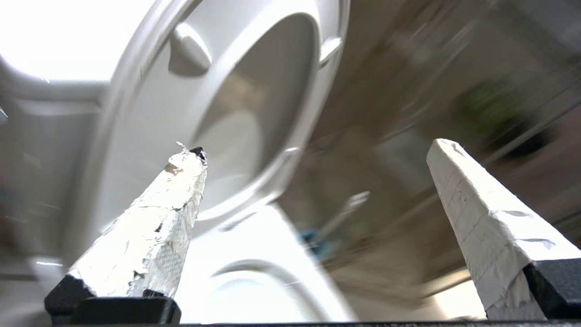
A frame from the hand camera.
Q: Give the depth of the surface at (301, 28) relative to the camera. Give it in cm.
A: around 34 centimetres
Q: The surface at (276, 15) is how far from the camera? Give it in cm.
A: around 27 centimetres
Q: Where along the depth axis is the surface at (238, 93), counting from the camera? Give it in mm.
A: around 373 millimetres
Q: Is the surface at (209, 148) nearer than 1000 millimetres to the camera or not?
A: yes
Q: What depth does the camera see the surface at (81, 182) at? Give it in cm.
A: around 25 centimetres
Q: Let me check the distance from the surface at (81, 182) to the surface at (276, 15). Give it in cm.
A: around 23 centimetres
